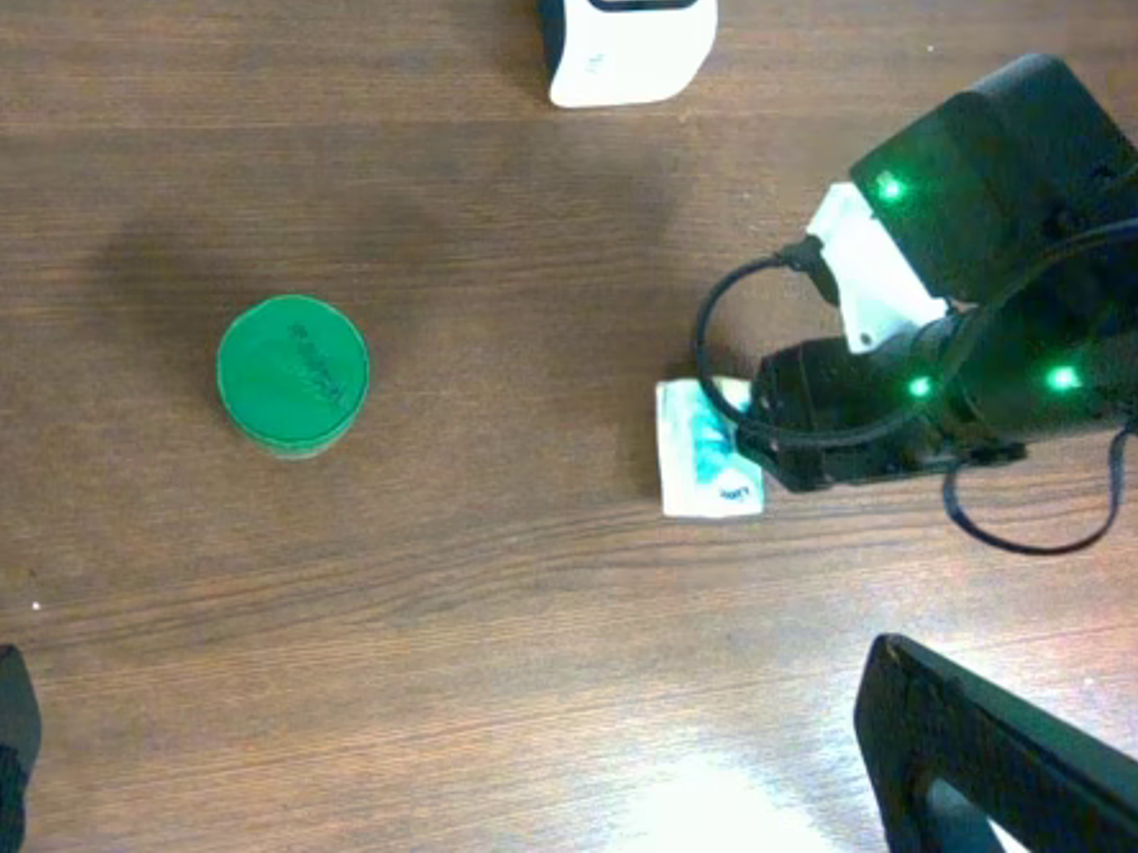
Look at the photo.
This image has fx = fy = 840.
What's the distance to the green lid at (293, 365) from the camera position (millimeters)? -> roughly 363 millimeters
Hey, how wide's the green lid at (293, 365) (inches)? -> roughly 2.6 inches
